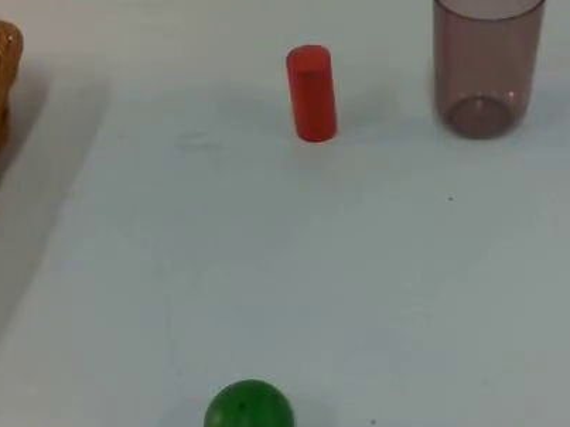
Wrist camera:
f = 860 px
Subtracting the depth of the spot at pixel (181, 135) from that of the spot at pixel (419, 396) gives -174 mm.
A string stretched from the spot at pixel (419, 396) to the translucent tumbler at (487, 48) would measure 215 mm.
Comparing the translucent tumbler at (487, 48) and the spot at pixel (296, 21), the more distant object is the spot at pixel (296, 21).
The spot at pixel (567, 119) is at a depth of 584 mm.
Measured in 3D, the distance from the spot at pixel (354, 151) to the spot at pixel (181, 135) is 124 mm.
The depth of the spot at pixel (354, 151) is 586 mm.
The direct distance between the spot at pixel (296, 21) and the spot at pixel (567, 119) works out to 234 mm.
